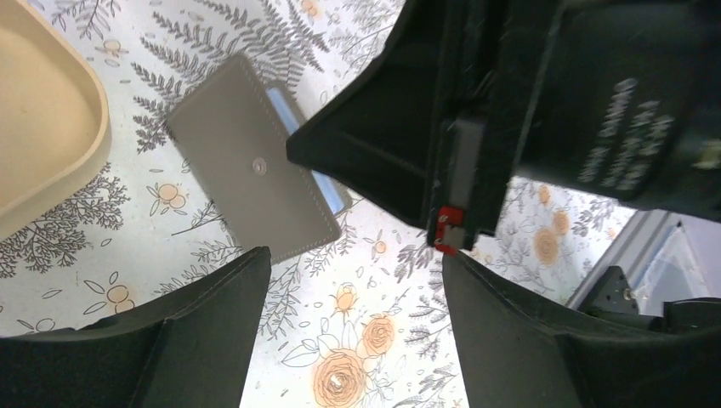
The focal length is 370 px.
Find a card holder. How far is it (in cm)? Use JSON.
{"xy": [226, 127], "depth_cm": 19.3}
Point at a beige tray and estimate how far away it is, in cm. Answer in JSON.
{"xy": [53, 102], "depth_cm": 19.2}
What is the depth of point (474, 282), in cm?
10.8
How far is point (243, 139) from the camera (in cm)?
19.1
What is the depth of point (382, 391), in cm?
26.2
